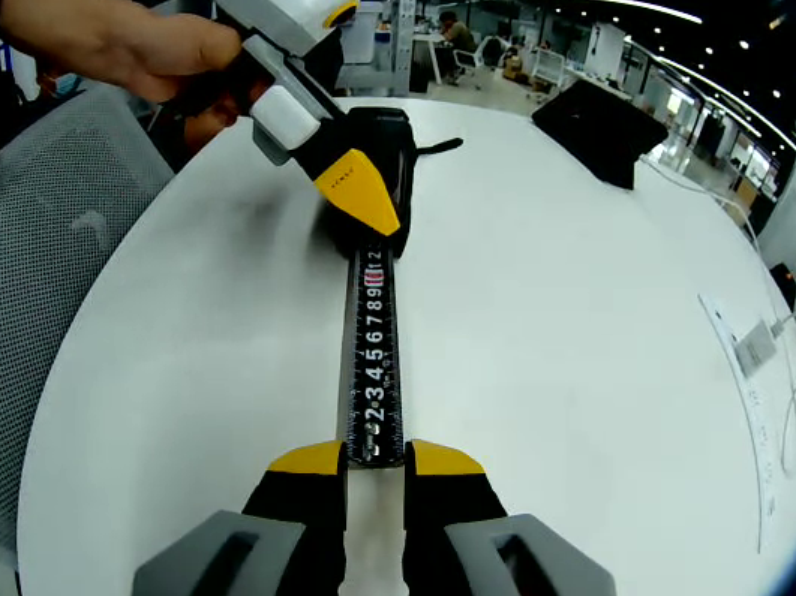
### From this photo, how wide is the tape measure at (375,412) (meters)? Return JSON.
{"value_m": 0.023}

### What's the distance from my viewpoint to the tape measure at (375,412) (meters)? Return JSON.
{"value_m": 0.121}

